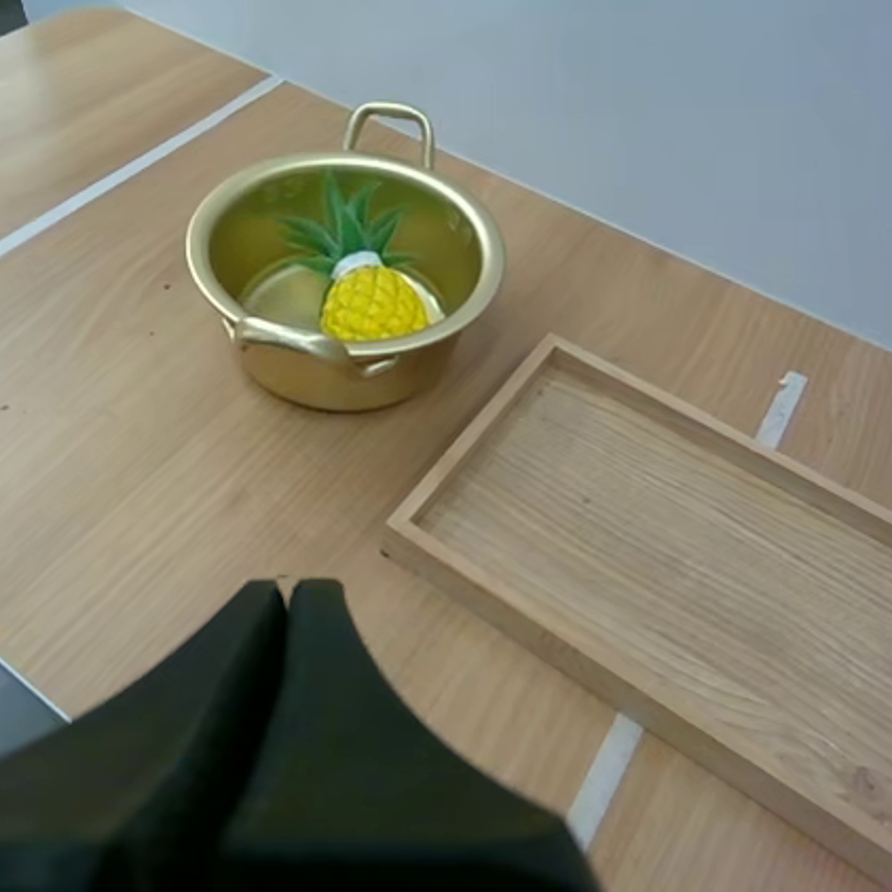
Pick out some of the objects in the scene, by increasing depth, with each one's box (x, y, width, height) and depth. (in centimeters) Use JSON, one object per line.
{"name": "yellow toy pineapple", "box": [281, 171, 150, 171], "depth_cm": 42.3}
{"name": "gold metal pot", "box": [186, 101, 319, 309], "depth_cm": 46.2}

